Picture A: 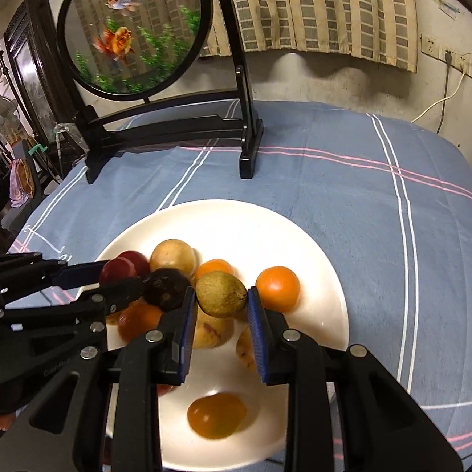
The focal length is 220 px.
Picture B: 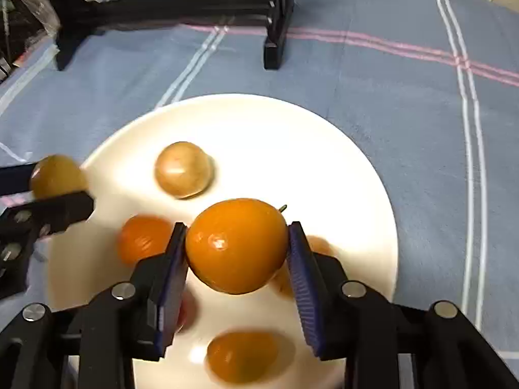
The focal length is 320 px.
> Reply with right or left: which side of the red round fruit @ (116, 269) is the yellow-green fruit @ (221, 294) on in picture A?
Right.
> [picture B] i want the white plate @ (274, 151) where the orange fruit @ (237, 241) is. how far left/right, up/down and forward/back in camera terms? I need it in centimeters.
Left by 2.8 centimeters, down by 3.0 centimeters and back by 15.2 centimeters.
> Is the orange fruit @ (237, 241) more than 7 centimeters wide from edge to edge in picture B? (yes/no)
No.
